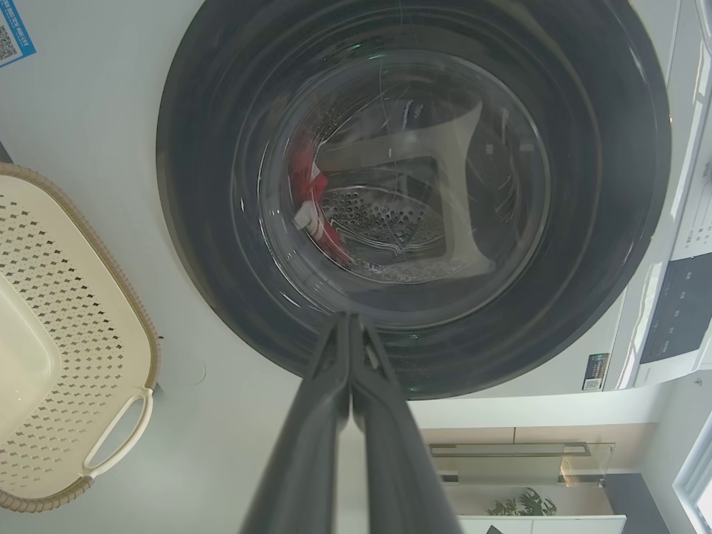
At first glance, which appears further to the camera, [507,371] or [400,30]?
[507,371]

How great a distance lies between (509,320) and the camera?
36.8cm

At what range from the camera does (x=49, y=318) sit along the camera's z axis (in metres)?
0.367

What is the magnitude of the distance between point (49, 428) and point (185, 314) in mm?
168

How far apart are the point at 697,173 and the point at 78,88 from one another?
20.25 inches

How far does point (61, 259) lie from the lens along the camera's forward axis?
13.17 inches

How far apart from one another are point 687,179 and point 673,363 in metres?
0.216

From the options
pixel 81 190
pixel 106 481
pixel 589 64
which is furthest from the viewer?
pixel 106 481

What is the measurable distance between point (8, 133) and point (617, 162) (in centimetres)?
54.1

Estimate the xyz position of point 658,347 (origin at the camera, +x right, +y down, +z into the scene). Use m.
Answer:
(0.310, 0.083, 0.373)

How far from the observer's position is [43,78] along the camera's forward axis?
288 mm

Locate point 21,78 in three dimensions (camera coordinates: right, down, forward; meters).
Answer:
(-0.294, -0.166, 0.289)

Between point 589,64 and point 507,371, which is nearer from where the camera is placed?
point 589,64

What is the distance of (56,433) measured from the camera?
328mm

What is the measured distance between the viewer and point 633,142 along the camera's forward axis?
0.886 feet

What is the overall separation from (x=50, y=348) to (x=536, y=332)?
513 mm

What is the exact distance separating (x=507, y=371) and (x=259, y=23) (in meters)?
0.381

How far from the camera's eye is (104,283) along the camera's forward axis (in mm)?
355

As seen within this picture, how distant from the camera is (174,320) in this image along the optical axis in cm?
43.8

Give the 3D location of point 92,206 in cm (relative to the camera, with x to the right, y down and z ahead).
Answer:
(-27.2, -6.2, 35.6)

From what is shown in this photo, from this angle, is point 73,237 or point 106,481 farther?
point 106,481

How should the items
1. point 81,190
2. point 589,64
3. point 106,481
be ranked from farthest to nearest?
point 106,481 > point 81,190 > point 589,64

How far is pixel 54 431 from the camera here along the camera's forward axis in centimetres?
32.9
